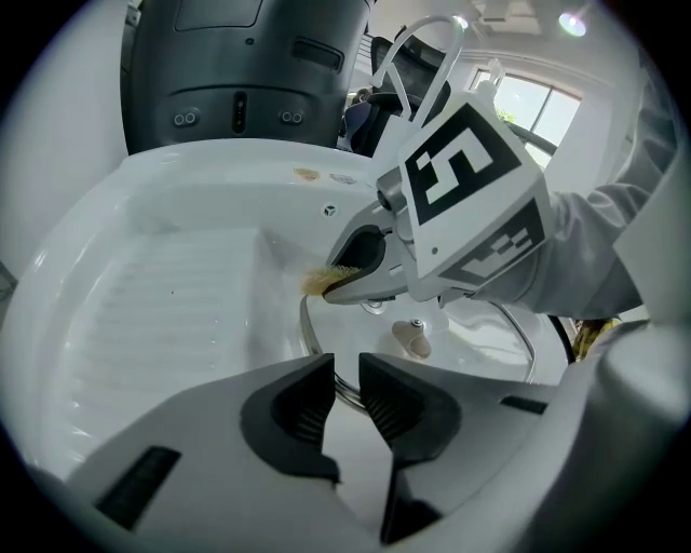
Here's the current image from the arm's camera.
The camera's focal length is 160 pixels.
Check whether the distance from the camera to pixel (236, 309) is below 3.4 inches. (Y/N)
N

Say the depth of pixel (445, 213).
3.0 inches

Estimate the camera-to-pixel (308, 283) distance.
6.4 inches

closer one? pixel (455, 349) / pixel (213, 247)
pixel (213, 247)

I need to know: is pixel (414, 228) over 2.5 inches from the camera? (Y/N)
Y

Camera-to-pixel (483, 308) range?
10.2 inches

